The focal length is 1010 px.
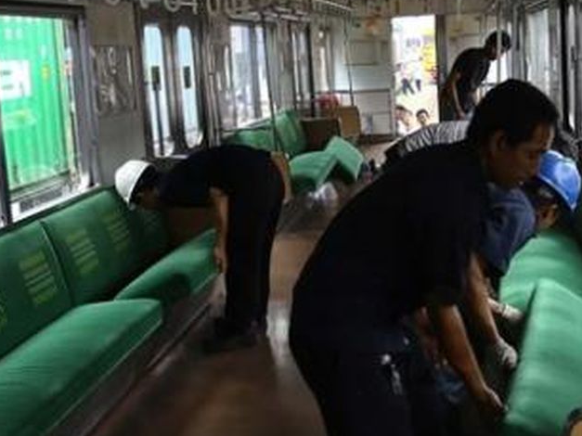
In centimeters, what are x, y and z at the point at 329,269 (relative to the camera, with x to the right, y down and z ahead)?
(10, 13, 256)

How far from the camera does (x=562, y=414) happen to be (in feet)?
8.67

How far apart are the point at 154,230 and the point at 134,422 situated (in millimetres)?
2053

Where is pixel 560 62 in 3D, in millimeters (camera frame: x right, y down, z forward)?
(2209, -1277, 8158)

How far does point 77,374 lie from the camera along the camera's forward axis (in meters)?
3.80

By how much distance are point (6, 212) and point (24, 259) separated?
0.39 meters

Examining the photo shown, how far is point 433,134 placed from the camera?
18.4 ft

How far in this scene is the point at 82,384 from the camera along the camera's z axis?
3816mm

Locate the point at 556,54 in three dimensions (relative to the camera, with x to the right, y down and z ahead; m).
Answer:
(2.28, -1.41, 8.52)

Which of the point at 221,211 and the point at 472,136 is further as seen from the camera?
the point at 221,211

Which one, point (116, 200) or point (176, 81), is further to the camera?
point (176, 81)

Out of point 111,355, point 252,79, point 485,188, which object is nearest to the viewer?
point 485,188

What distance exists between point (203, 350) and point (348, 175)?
481 cm

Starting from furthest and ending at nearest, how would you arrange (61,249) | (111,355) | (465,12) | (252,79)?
(465,12) > (252,79) > (61,249) > (111,355)

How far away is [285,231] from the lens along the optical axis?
30.1 feet

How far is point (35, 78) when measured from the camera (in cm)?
562

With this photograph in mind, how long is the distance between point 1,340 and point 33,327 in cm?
31

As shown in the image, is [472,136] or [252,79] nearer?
[472,136]

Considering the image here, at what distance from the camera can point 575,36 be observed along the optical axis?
7535 mm

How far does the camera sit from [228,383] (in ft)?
16.4

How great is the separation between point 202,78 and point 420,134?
1.80 metres

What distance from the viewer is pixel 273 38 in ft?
39.5

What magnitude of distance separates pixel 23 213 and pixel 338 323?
3.17 metres
